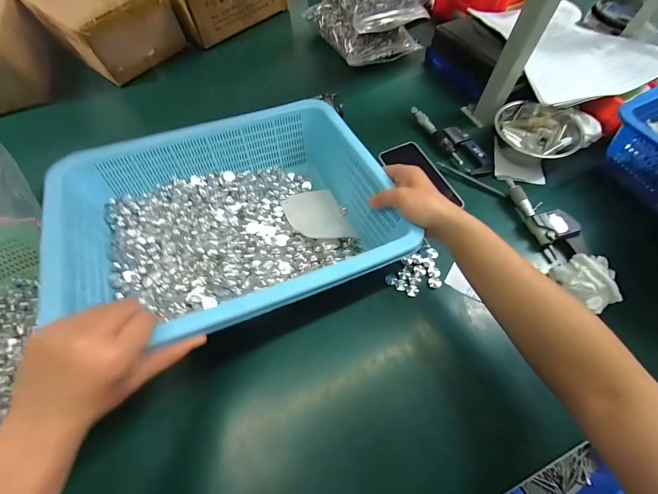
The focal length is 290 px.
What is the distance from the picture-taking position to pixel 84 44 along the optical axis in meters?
0.569

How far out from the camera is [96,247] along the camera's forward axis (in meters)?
0.340

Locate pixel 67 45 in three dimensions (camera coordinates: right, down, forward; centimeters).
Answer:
(-57.9, -44.7, 63.5)

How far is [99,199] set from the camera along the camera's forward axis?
15.44 inches

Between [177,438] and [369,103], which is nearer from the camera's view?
[177,438]

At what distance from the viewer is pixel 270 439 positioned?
383 mm

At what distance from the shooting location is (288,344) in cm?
43.1

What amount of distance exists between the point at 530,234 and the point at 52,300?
56.6 centimetres

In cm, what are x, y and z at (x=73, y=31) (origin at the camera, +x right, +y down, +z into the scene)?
(-48.7, -41.2, 54.8)

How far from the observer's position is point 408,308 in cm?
39.8

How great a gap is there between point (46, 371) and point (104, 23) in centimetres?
67.5

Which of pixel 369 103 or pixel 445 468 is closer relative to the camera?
pixel 445 468

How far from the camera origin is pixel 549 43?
559 millimetres

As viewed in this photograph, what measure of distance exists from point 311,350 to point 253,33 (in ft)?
2.625

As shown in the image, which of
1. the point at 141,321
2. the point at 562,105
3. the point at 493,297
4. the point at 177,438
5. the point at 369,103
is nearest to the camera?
the point at 141,321

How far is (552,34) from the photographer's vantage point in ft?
1.863

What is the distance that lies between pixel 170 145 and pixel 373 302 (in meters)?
0.361

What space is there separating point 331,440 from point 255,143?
0.441 m

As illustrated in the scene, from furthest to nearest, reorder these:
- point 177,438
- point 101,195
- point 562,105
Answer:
1. point 562,105
2. point 101,195
3. point 177,438

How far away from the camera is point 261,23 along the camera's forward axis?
29.85 inches

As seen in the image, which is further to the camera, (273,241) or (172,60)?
(172,60)

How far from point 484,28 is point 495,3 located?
125mm

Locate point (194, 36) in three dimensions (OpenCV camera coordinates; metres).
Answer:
(-0.324, -0.505, 0.688)
